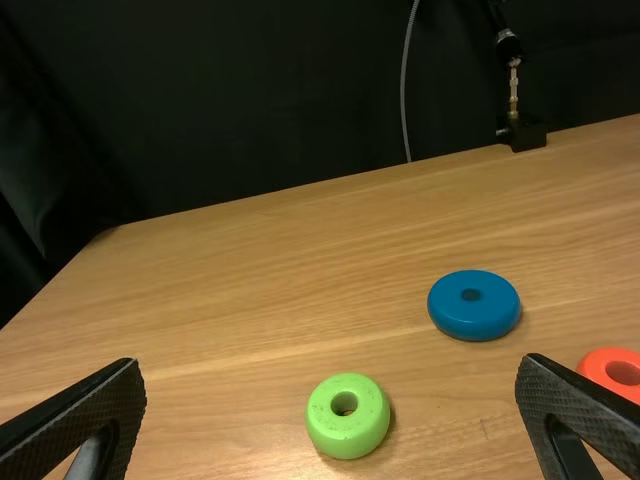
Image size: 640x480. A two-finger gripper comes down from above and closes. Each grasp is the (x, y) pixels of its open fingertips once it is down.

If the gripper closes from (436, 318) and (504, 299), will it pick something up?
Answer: No

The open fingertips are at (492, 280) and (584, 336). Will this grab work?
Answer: No

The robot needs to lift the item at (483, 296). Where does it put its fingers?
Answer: [[414, 309], [535, 312]]

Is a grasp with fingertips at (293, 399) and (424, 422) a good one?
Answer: Yes

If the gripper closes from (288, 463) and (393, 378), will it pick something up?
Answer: Yes

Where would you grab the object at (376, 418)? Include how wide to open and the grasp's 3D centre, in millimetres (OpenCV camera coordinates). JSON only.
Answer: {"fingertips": [[292, 440], [406, 403]], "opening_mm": 74, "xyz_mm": [16, 114, 242]}

